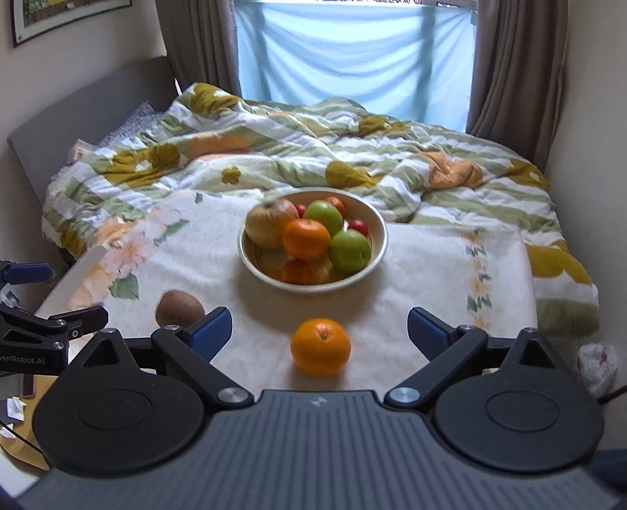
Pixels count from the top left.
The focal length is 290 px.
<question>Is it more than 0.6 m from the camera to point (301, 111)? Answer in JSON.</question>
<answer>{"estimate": true}</answer>
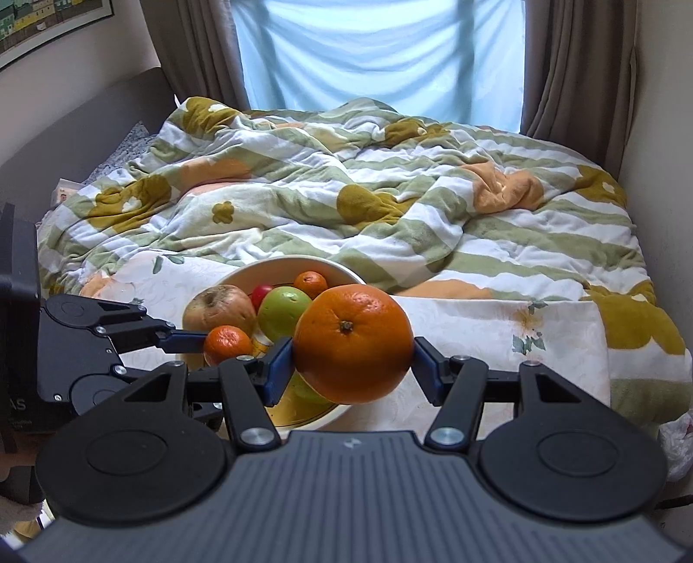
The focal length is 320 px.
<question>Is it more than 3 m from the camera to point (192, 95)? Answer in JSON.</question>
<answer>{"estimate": false}</answer>
